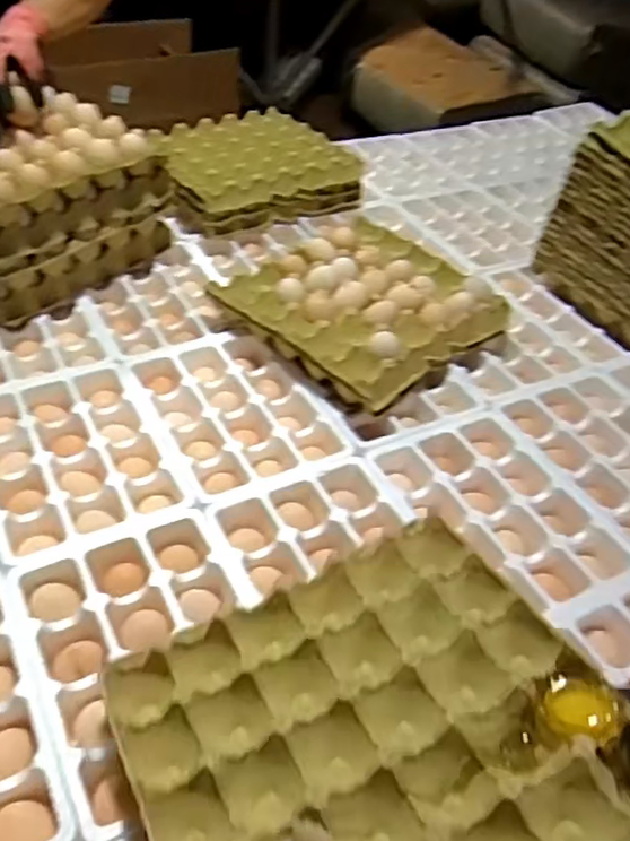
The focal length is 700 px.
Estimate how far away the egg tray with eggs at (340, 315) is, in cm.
91.8
